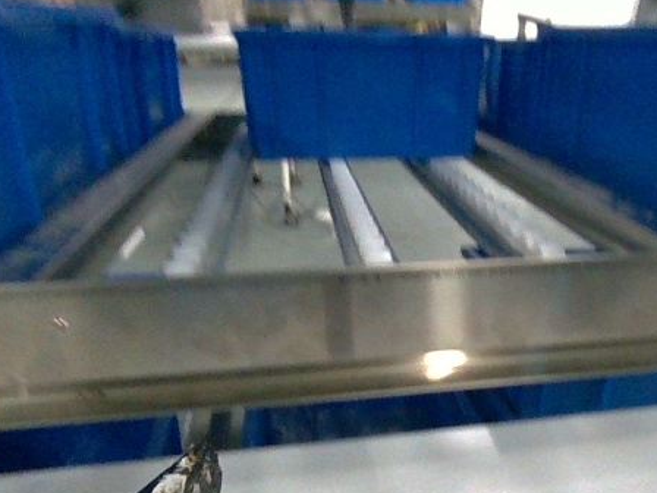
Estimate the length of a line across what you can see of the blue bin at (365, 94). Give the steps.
Real size ≈ 31.7 cm
Endpoints: (245, 94), (477, 94)
Apparent size = 477 − 245 = 232 px
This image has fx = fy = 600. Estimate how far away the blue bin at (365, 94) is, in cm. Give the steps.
Depth = focal length × real size ÷ apparent size = 600 × 31.7 ÷ 232 = 82.0 cm
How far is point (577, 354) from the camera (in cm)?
44.5
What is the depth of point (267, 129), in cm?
80.5
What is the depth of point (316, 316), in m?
0.38
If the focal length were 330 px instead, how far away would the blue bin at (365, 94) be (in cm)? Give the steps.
Depth = focal length × real size ÷ apparent size = 330 × 31.7 ÷ 232 = 45.1 cm
